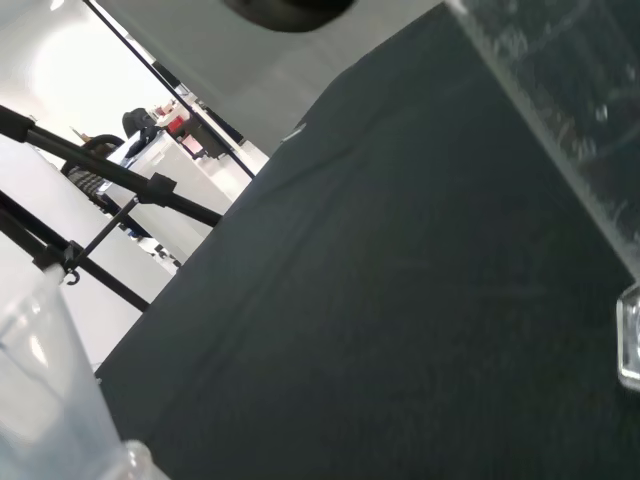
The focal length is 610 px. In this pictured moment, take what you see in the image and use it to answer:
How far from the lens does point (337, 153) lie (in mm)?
603

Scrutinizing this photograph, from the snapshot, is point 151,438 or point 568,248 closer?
point 568,248

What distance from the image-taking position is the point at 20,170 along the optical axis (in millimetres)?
2569

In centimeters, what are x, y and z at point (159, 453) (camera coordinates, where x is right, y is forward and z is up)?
(-9.9, 37.2, -12.9)

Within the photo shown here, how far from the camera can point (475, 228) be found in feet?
1.00

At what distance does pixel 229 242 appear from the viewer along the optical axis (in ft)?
2.10

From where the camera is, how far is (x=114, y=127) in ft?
25.32

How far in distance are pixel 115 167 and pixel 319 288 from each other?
466 mm

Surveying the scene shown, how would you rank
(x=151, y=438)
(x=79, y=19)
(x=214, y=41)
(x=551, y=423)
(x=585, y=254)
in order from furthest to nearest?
(x=79, y=19)
(x=214, y=41)
(x=151, y=438)
(x=585, y=254)
(x=551, y=423)

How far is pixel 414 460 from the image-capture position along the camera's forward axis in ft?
0.72

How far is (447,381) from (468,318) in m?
0.03

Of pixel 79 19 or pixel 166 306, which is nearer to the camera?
pixel 166 306

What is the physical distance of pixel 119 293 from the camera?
1073 mm

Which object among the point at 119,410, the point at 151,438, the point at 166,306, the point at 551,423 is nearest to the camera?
the point at 551,423

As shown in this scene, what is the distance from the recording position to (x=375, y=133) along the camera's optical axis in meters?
0.56

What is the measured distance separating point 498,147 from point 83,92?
26.334 ft

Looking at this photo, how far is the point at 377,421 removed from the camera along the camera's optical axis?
24.8 cm

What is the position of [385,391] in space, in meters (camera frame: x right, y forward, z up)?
(0.027, 0.259, -0.064)

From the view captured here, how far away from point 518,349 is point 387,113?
394mm

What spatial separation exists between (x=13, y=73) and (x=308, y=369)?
319.11 inches

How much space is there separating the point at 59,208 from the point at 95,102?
5.50 metres

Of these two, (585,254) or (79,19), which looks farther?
(79,19)

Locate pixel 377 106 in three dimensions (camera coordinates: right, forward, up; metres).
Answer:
(0.056, 0.629, 0.139)
